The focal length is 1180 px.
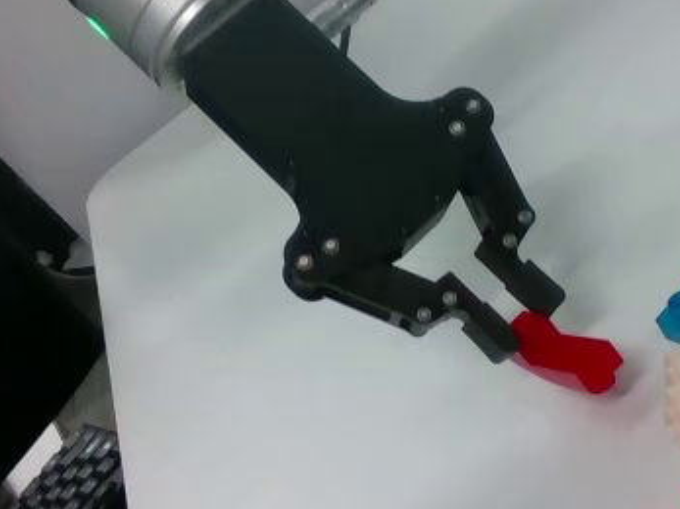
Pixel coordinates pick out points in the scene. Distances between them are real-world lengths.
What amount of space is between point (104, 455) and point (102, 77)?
0.275m

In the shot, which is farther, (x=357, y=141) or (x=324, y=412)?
(x=324, y=412)

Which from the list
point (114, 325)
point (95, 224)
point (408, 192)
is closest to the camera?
point (408, 192)

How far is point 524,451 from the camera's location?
0.395 m

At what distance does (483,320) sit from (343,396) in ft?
0.337

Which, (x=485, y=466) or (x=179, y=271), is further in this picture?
(x=179, y=271)

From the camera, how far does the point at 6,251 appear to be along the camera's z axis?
78.3 cm

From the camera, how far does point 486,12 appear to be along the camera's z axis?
2.079 ft

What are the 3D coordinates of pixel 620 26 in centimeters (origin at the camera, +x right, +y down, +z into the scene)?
(12.9, -10.6, 54.1)

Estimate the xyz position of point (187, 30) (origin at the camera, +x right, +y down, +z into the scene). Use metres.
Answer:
(-0.047, -0.069, 0.366)

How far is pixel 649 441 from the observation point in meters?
0.364

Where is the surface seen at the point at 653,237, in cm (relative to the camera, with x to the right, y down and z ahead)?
(11.4, -0.6, 42.7)

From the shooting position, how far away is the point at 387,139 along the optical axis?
36.9 centimetres

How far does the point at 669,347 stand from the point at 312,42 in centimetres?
15.2

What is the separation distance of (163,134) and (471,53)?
0.860 ft

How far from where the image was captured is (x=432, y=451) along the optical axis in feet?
1.383

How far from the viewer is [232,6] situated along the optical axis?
0.372 metres

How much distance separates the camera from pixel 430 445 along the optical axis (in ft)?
1.391

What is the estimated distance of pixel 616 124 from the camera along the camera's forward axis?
490 mm

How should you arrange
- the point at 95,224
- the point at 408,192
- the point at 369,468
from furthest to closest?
the point at 95,224
the point at 369,468
the point at 408,192

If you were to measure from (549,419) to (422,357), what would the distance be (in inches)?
3.03

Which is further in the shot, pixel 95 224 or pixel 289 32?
pixel 95 224

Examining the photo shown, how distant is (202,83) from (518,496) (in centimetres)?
16.5
